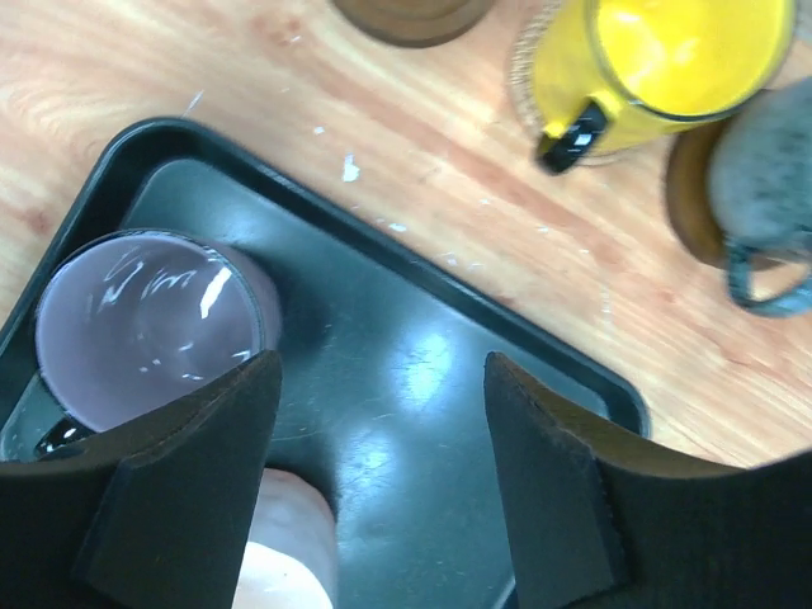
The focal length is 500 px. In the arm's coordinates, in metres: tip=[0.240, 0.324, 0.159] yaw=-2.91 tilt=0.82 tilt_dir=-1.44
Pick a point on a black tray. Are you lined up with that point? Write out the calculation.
Black tray: at (387, 341)
Spot straight below the gripper: (365, 322)
Offset right in the image ≈ 0.013 m
Offset up in the image ≈ -0.011 m
Image right, in the arm's axes = (cos(yaw), sin(yaw)) = (cos(-2.91), sin(-2.91)) = (-0.973, -0.230)
Image up, in the arm's axes = (-sin(yaw), cos(yaw)) = (0.230, -0.973)
Move = offset right × image right + offset up × image up = 0.013 × (-0.973, -0.230) + (-0.011) × (0.230, -0.973) = (-0.015, 0.008) m
Target = tip + move = (0.240, 0.324) + (-0.015, 0.008) = (0.225, 0.332) m
Length of the move = √((-0.015)² + 0.008²) = 0.017 m
Lined up (within 0.02 m)? 0.017 < 0.02, so yes
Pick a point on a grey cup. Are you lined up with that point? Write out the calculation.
Grey cup: at (759, 180)
Spot straight below the gripper: (365, 322)
Offset right in the image ≈ 0.190 m
Offset up in the image ≈ 0.075 m
Image right, in the arm's axes = (cos(yaw), sin(yaw)) = (cos(-2.91), sin(-2.91)) = (-0.973, -0.230)
Image up, in the arm's axes = (-sin(yaw), cos(yaw)) = (0.230, -0.973)
Move = offset right × image right + offset up × image up = 0.190 × (-0.973, -0.230) + 0.075 × (0.230, -0.973) = (-0.168, -0.117) m
Target = tip + move = (0.240, 0.324) + (-0.168, -0.117) = (0.072, 0.207) m
Length of the move = √((-0.168)² + (-0.117)²) = 0.205 m
Lined up (within 0.02 m)? 0.205 ≥ 0.02, so no
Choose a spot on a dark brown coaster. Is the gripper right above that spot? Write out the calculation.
Dark brown coaster: at (396, 22)
Spot straight below the gripper: (365, 322)
Offset right in the image ≈ 0.015 m
Offset up in the image ≈ 0.166 m
Image right, in the arm's axes = (cos(yaw), sin(yaw)) = (cos(-2.91), sin(-2.91)) = (-0.973, -0.230)
Image up, in the arm's axes = (-sin(yaw), cos(yaw)) = (0.230, -0.973)
Move = offset right × image right + offset up × image up = 0.015 × (-0.973, -0.230) + 0.166 × (0.230, -0.973) = (0.024, -0.165) m
Target = tip + move = (0.240, 0.324) + (0.024, -0.165) = (0.264, 0.159) m
Length of the move = √(0.024² + (-0.165)²) = 0.167 m
Lined up (within 0.02 m)? 0.167 ≥ 0.02, so no
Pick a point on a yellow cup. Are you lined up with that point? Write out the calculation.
Yellow cup: at (607, 81)
Spot straight below the gripper: (365, 322)
Offset right in the image ≈ 0.096 m
Offset up in the image ≈ 0.108 m
Image right, in the arm's axes = (cos(yaw), sin(yaw)) = (cos(-2.91), sin(-2.91)) = (-0.973, -0.230)
Image up, in the arm's axes = (-sin(yaw), cos(yaw)) = (0.230, -0.973)
Move = offset right × image right + offset up × image up = 0.096 × (-0.973, -0.230) + 0.108 × (0.230, -0.973) = (-0.069, -0.127) m
Target = tip + move = (0.240, 0.324) + (-0.069, -0.127) = (0.171, 0.197) m
Length of the move = √((-0.069)² + (-0.127)²) = 0.145 m
Lined up (within 0.02 m)? 0.145 ≥ 0.02, so no
